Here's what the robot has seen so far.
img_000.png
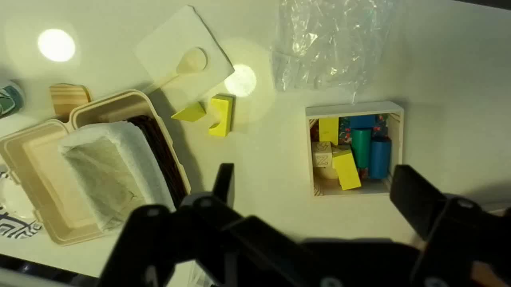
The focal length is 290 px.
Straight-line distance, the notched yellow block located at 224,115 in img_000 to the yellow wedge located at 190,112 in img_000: 5.5 centimetres.
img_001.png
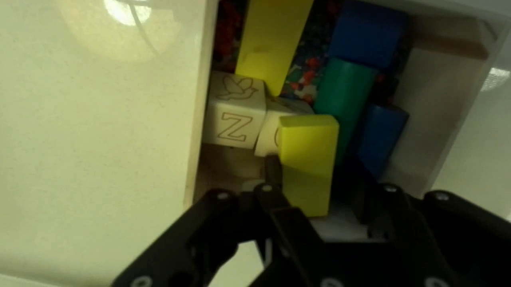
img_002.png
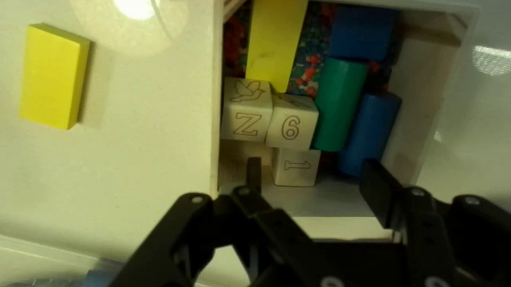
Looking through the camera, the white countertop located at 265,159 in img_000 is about 50.8 centimetres away.
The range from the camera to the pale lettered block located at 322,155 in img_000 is 45.3 centimetres.
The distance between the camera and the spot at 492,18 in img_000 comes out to 39.6 centimetres.
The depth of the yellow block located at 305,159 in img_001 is 15.4 centimetres.
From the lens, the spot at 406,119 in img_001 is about 17.6 centimetres away.
